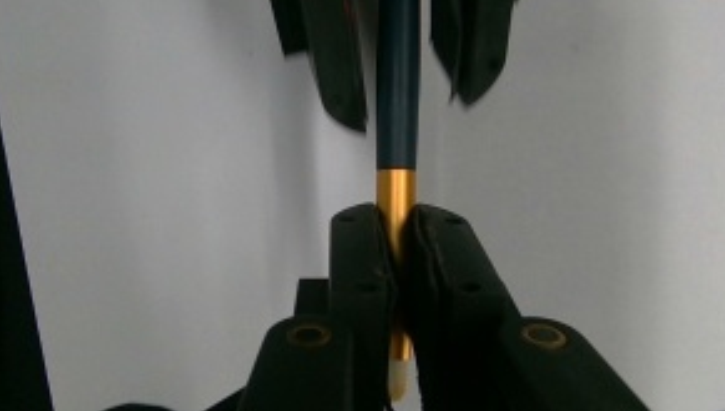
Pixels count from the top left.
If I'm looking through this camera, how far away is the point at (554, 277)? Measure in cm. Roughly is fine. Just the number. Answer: 15
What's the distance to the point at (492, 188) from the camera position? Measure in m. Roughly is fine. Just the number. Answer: 0.15
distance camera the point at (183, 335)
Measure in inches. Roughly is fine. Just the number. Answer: 6
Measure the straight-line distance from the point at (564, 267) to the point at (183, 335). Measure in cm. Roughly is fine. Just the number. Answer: 11
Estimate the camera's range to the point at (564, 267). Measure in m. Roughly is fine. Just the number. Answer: 0.15
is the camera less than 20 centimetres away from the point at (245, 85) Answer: yes
